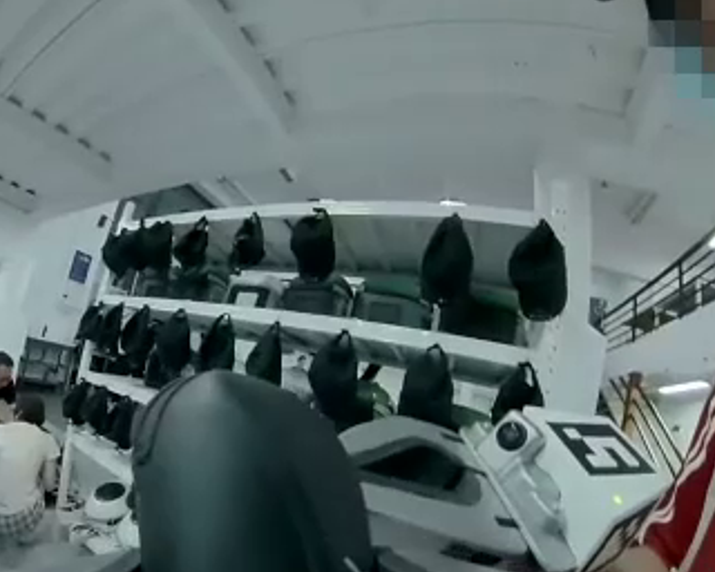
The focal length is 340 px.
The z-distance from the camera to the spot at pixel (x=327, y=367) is 956 millimeters.
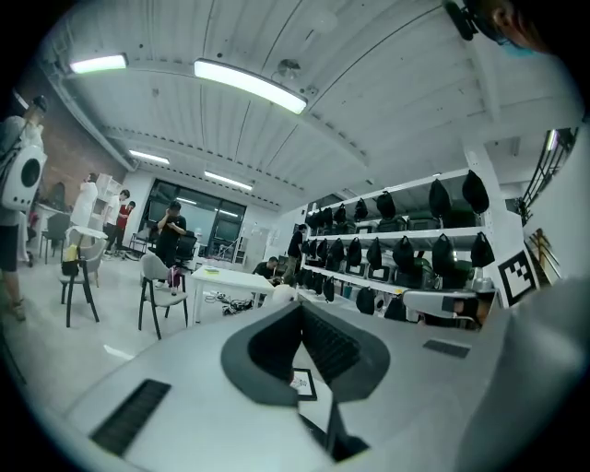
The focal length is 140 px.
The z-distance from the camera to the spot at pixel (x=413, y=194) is 1029 millimeters.
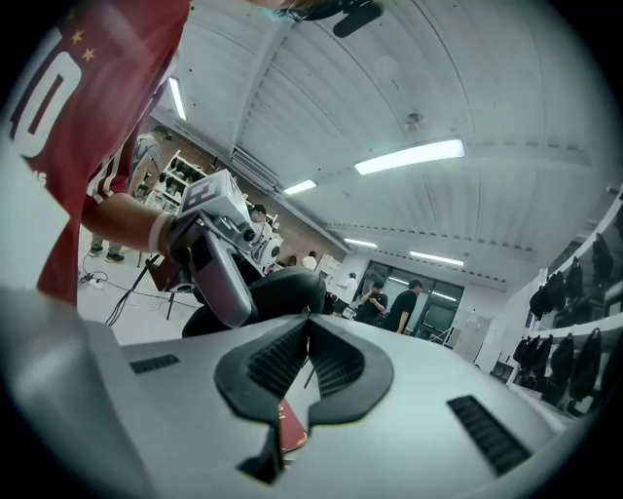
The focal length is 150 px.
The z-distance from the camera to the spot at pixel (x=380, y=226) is 3580 millimeters.
